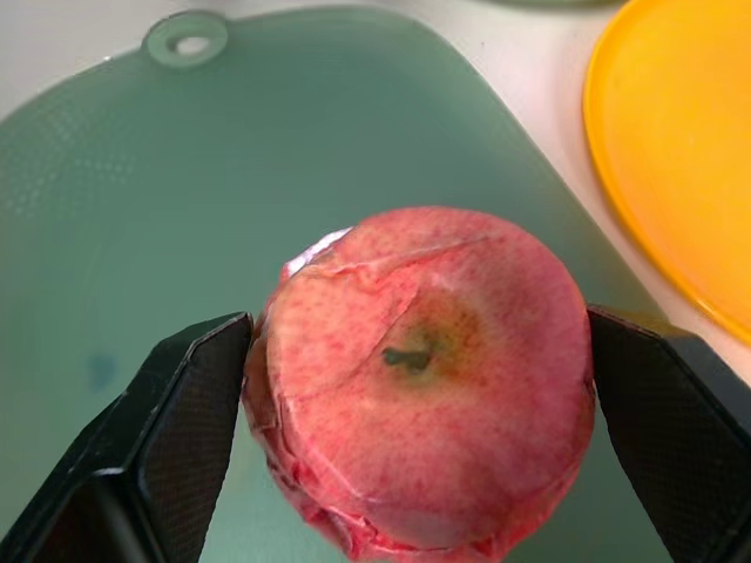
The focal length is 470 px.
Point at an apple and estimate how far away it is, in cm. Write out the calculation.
Location: (423, 381)
Endpoints: (245, 385), (591, 385)
Apparent size = 591 − 245 = 346 px
Real size ≈ 6.2 cm
Depth = focal length × real size / apparent size = 470 × 6.2 / 346 = 8.4 cm
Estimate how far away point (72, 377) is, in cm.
14.9
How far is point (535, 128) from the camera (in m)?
0.190
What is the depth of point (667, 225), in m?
0.170
